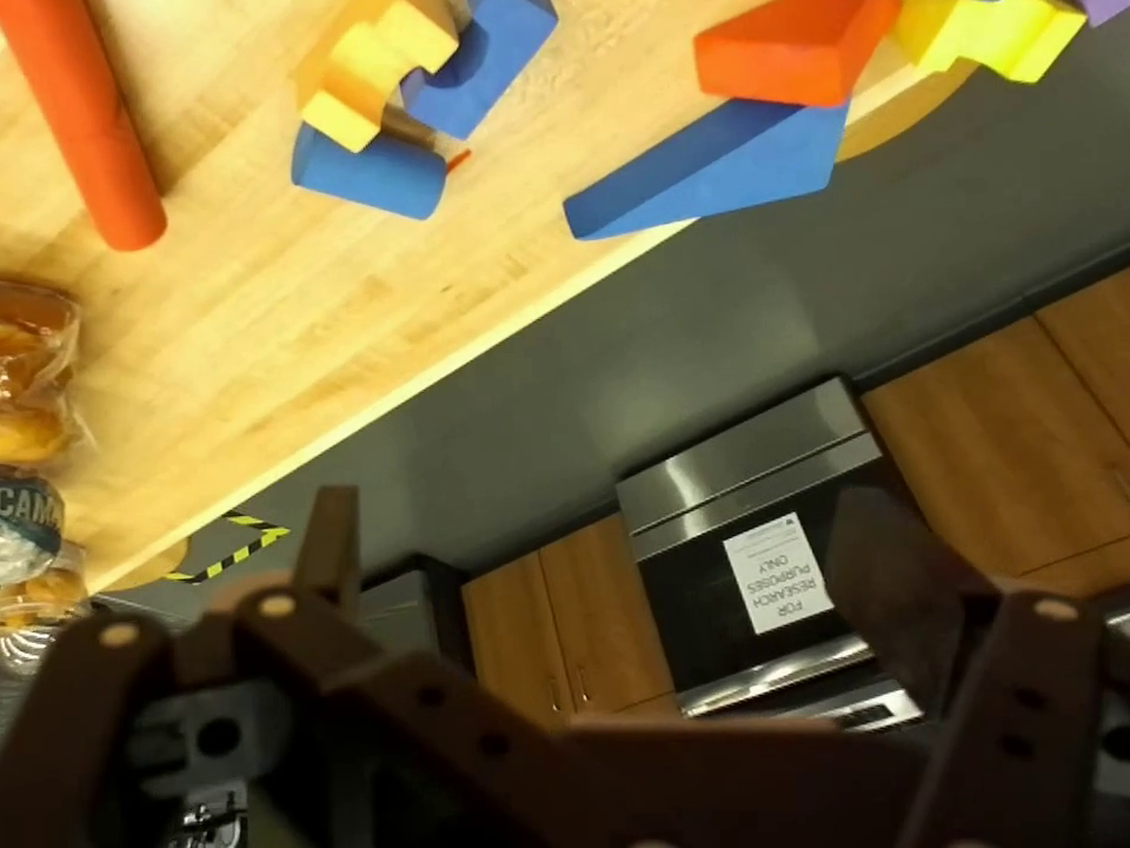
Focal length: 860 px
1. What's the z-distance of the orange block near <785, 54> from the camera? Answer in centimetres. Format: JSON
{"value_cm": 42.4}
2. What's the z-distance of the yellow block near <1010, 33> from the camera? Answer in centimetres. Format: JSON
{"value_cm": 44.1}
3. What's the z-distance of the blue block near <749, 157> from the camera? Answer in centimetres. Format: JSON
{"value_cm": 47.2}
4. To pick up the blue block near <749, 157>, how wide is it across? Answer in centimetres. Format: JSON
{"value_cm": 5.3}
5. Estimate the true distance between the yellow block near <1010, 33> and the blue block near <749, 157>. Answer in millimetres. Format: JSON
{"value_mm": 137}
